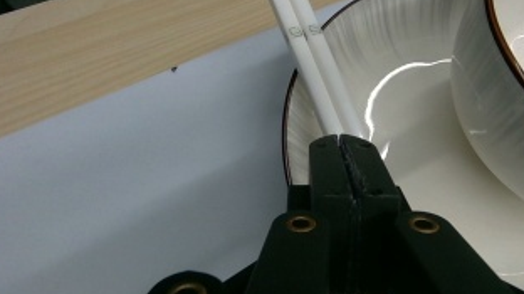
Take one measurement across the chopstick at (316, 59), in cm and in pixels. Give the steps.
Physical size ≈ 1.4 cm
Edges: (298, 67), (331, 53)
Apparent size = √((331 − 298)² + (67 − 53)²) = 36 px
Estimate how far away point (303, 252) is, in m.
0.063
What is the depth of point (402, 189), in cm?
15.1
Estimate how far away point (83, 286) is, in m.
0.131
